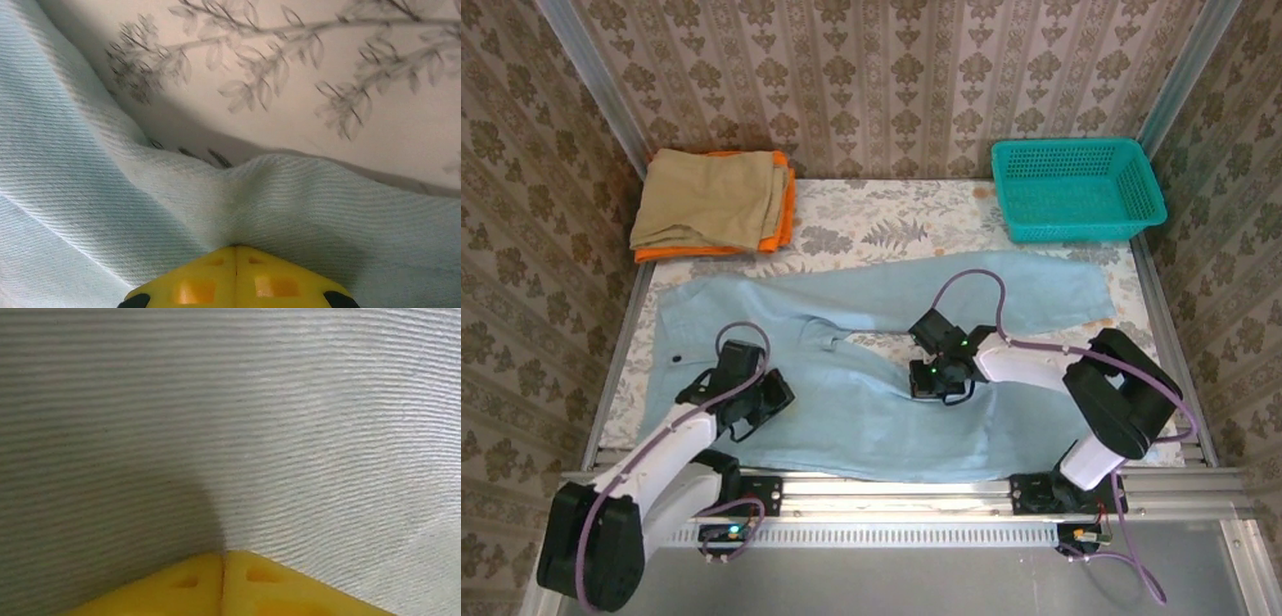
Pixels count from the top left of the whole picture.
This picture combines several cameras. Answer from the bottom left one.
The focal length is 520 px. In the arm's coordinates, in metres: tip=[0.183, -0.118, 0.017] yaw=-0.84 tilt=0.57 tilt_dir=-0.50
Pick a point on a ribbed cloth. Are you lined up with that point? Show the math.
Ribbed cloth: at (182, 309)
Where the gripper would land: (203, 559)
Gap right in the picture: about -0.003 m
Gap up in the picture: about 0.049 m
Picture right, in the arm's axes = (cos(yaw), sin(yaw)) = (cos(-0.84), sin(-0.84)) = (0.667, -0.745)
Picture up, in the arm's axes = (-sin(yaw), cos(yaw)) = (0.745, 0.667)
Move = gap right * picture right + gap up * picture up = -0.003 * (0.667, -0.745) + 0.049 * (0.745, 0.667) = (0.035, 0.035) m
New position = tip + move = (0.183, -0.118) + (0.035, 0.035) = (0.218, -0.083) m
Length of the move = sqrt(0.035^2 + 0.035^2) = 0.049 m
Lined up (within 0.02 m)? 0.049 >= 0.02, so no
